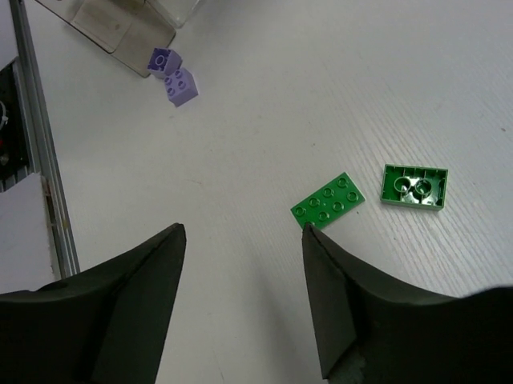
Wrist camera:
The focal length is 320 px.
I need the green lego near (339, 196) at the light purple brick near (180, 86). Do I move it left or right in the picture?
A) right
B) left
B
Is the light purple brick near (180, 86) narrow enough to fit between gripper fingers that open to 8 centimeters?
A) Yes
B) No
A
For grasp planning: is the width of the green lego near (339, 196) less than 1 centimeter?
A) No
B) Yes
A
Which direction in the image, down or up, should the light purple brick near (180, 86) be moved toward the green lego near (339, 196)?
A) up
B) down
B
